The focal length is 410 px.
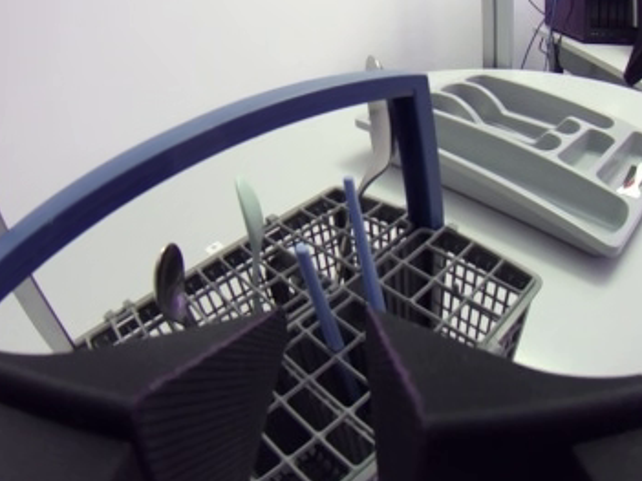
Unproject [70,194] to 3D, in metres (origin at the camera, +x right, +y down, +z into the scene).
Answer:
(-0.069, -0.011, 0.099)

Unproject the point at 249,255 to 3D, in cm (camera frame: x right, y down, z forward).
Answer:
(-3.9, 0.8, 22.7)

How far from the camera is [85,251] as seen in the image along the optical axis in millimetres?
478

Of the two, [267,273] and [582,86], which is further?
[582,86]

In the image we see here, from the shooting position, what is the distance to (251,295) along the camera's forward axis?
20.5 cm

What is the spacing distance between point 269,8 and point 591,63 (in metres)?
0.936

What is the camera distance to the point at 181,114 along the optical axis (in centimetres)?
64.8

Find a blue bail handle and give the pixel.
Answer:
(194, 138)

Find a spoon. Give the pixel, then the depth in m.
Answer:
(171, 277), 0.177 m

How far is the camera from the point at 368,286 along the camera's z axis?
6.14 inches

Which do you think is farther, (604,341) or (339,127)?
(339,127)

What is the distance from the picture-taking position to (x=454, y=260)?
7.56 inches

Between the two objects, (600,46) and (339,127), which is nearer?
(339,127)

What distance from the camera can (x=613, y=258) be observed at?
325mm

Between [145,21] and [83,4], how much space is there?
0.109m

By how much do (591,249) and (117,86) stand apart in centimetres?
65.6

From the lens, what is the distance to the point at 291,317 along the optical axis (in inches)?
7.20

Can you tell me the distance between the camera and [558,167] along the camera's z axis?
1.278 ft

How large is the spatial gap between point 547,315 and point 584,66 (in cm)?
110.8
